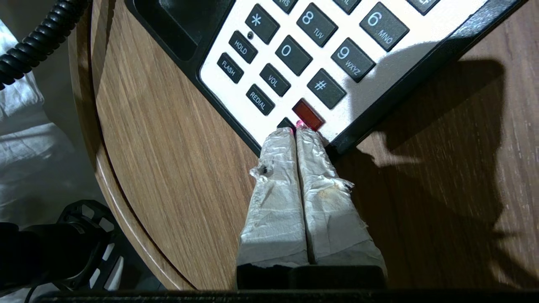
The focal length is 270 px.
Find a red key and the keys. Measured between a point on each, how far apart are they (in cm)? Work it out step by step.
Red key: at (309, 114), depth ≈ 11.7 cm
Keys: at (320, 25), depth ≈ 10.2 cm
Gap in the image plane ≈ 3.2 cm
Depth gap = 11.7 − 10.2 = 1.5 cm
Total distance = √(gap in the image plane² + depth gap²) = √(3.2² + 1.5²) = 3.5 cm
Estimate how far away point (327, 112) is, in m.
0.11
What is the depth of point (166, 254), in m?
0.23
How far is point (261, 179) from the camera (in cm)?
9.3
